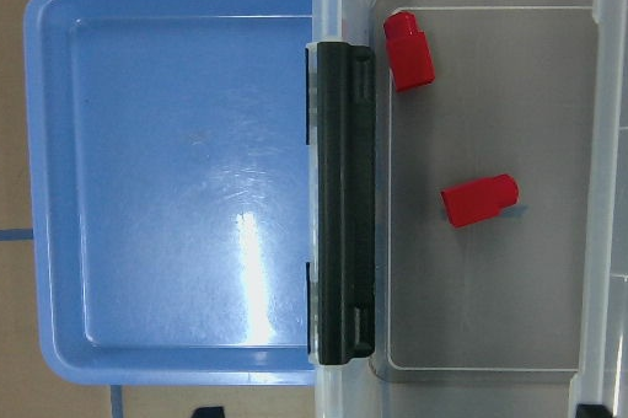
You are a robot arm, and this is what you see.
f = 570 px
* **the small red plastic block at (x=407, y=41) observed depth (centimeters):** 43.6
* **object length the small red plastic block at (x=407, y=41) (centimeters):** 6.0
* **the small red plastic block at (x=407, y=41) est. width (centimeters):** 3.1
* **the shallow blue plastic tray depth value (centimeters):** 48.1
